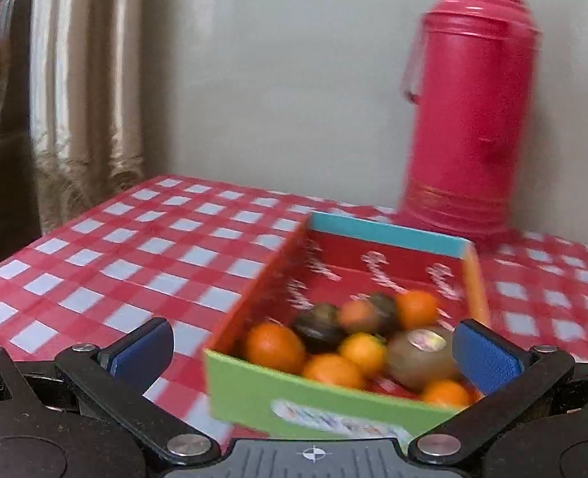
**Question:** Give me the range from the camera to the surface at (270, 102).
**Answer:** It's about 658 mm away.

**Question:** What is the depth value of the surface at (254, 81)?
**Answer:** Roughly 653 mm from the viewpoint.

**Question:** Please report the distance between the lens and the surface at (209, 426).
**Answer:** Depth: 251 mm.

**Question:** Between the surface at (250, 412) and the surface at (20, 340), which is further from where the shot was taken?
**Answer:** The surface at (20, 340) is further away.

